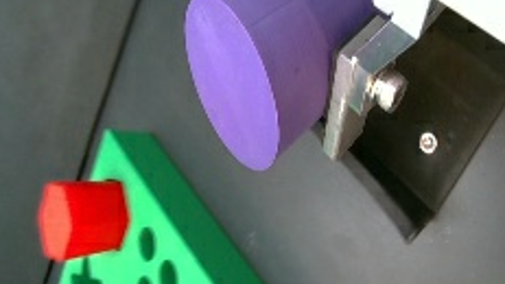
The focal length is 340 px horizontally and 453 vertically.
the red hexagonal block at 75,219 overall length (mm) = 71
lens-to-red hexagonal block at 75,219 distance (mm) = 266
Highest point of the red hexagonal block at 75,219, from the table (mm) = 100
